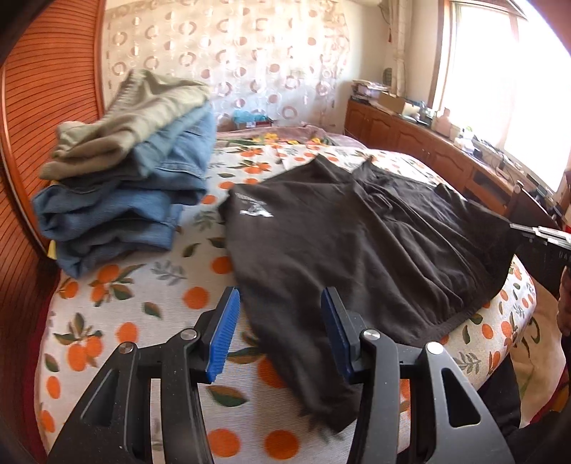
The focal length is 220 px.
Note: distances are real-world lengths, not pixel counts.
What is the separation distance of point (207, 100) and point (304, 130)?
4.109 ft

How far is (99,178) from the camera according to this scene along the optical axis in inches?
4.69

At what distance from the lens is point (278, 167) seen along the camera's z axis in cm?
33.0

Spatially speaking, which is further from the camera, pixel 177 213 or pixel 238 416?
pixel 177 213

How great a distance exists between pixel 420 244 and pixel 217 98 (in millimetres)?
1960

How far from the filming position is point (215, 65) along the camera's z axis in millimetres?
1352

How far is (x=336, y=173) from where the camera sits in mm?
306

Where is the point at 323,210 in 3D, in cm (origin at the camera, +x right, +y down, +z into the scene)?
(4.7, -3.4, 23.9)

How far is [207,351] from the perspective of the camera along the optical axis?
7.2cm

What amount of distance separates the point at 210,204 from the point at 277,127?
128.7 centimetres

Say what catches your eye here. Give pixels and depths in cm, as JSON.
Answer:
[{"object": "bed", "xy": [118, 311], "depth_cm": 13.5}]

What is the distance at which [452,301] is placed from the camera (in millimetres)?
162

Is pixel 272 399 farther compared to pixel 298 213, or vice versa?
pixel 298 213

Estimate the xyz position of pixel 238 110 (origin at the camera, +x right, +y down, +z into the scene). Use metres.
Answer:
(-0.366, -1.159, 1.701)

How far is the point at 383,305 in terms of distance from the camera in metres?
0.15

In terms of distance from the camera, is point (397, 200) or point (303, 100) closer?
point (397, 200)

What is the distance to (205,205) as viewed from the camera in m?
0.24

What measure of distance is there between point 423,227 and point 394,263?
105 millimetres
